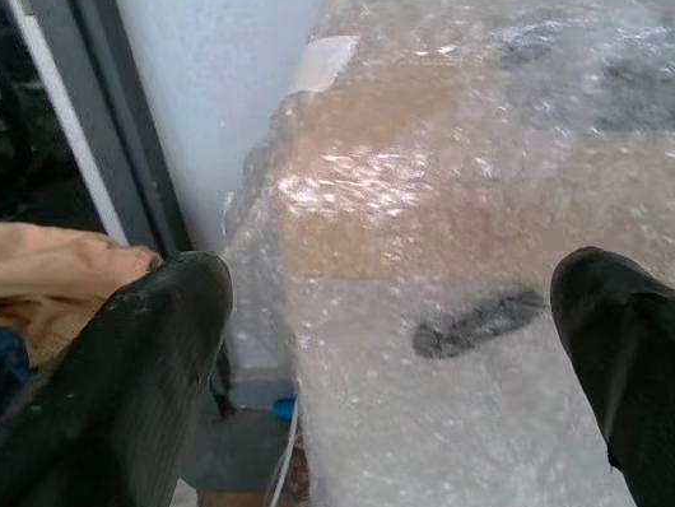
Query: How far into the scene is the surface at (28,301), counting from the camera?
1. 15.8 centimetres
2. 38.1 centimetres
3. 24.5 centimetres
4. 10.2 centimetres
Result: 2.
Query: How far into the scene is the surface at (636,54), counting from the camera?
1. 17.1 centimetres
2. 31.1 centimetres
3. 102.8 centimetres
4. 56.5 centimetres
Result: 1.
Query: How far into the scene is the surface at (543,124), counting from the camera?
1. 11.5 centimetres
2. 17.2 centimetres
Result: 2.
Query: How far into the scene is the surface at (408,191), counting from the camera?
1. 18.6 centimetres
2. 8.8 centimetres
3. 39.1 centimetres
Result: 1.
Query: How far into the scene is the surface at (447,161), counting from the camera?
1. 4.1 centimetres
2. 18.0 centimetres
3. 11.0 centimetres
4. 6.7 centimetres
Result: 2.
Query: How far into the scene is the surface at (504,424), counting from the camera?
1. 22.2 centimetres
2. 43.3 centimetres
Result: 1.
